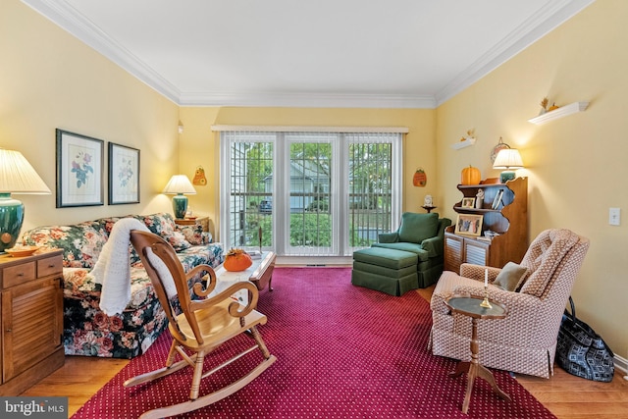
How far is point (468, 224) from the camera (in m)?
3.40
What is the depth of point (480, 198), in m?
3.46
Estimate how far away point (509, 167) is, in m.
2.91
